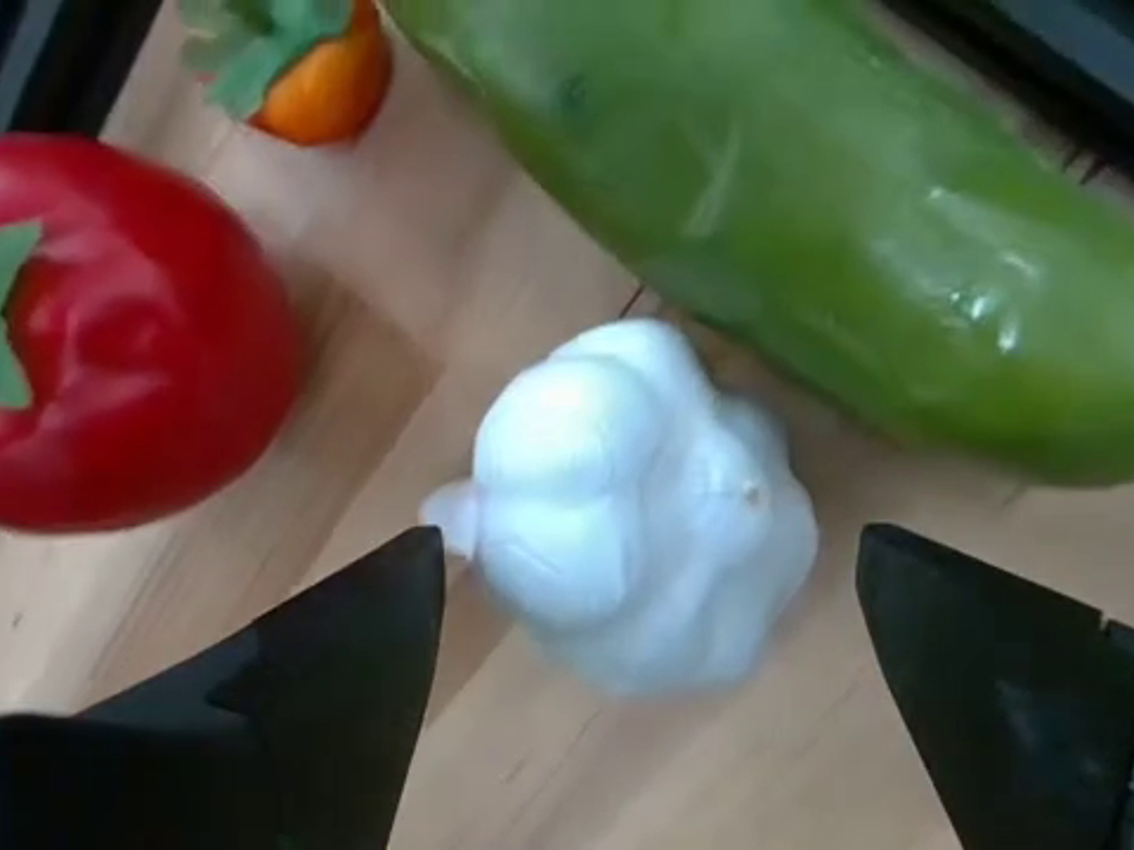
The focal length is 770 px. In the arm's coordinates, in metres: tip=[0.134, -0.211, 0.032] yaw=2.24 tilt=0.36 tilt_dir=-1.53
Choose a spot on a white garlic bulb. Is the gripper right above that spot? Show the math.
White garlic bulb: pixel (639, 513)
Spot straight below the gripper: (679, 536)
Offset right in the picture ≈ -0.005 m
Offset up in the picture ≈ 0.004 m
Picture right, in the arm's axes = (cos(yaw), sin(yaw)) = (cos(2.24), sin(2.24)) = (-0.620, 0.784)
Picture up, in the arm's axes = (-sin(yaw), cos(yaw)) = (-0.784, -0.620)
Move = offset right × picture right + offset up × picture up = -0.005 × (-0.620, 0.784) + 0.004 × (-0.784, -0.620) = (0.000, -0.006) m
Target = tip + move = (0.134, -0.211) + (0.000, -0.006) = (0.134, -0.217) m
Length of the move = √(0.000² + (-0.006)²) = 0.006 m
Lined up (within 0.02 m)? 0.006 < 0.02, so yes
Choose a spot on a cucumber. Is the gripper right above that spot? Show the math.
Cucumber: pixel (863, 216)
Spot straight below the gripper: (679, 536)
Offset right in the picture ≈ 0.026 m
Offset up in the picture ≈ 0.049 m
Picture right, in the arm's axes = (cos(yaw), sin(yaw)) = (cos(2.24), sin(2.24)) = (-0.620, 0.784)
Picture up, in the arm's axes = (-sin(yaw), cos(yaw)) = (-0.784, -0.620)
Move = offset right × picture right + offset up × picture up = 0.026 × (-0.620, 0.784) + 0.049 × (-0.784, -0.620) = (-0.055, -0.010) m
Target = tip + move = (0.134, -0.211) + (-0.055, -0.010) = (0.079, -0.221) m
Length of the move = √((-0.055)² + (-0.010)²) = 0.056 m
Lined up (within 0.02 m)? 0.056 ≥ 0.02, so no
